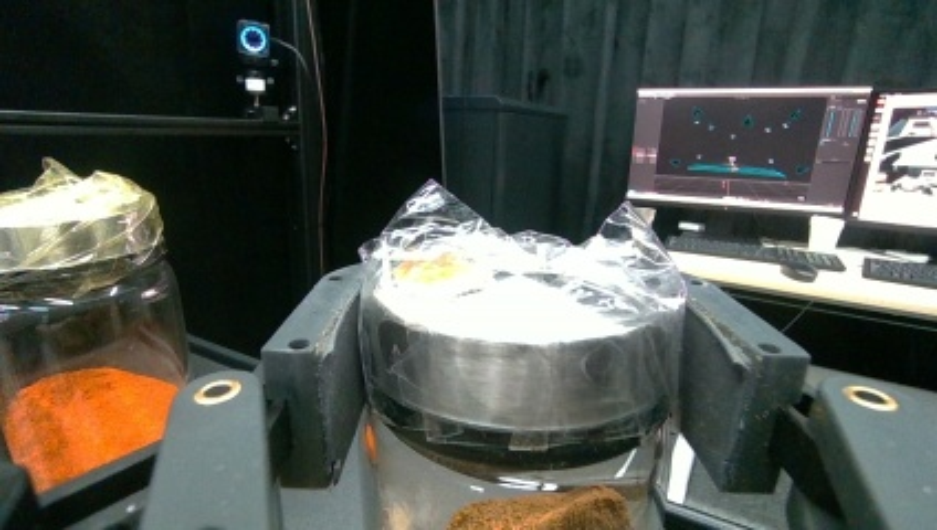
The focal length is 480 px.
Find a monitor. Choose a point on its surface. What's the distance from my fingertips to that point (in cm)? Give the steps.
Where the fingertips would meet: pixel (505, 292), depth ≈ 11.2 cm
Monitor: pixel (750, 149), depth ≈ 162.0 cm
Forward = object depth - fingertip depth = 162.0 - 11.2 = 150.8 cm
Right of the fingertips ≈ 94.9 cm
Down from the fingertips ≈ -39.9 cm
Total distance = sqrt(forward^2 + right^2 + down^2) = sqrt(150.8^2 + 94.9^2 + (-39.9)^2) = 182.6 cm
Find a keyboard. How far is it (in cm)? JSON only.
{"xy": [882, 270], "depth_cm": 130.0}
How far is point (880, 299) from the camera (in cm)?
115.6
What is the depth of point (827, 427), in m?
0.06
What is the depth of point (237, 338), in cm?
133.9
